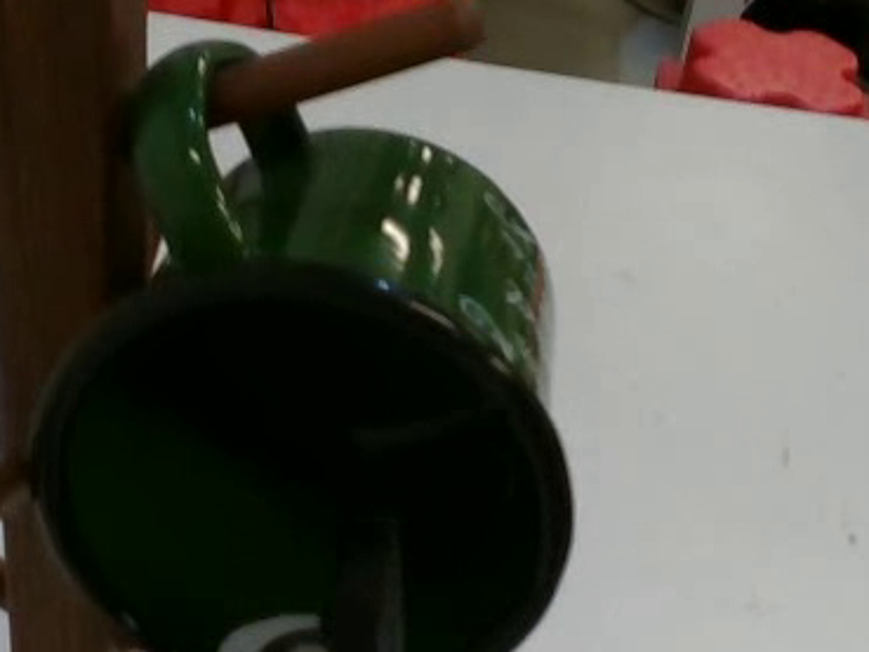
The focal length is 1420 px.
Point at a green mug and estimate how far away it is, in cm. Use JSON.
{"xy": [326, 368], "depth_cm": 29.6}
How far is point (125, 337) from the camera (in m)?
0.224
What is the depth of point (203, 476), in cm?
28.2
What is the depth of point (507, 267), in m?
0.251
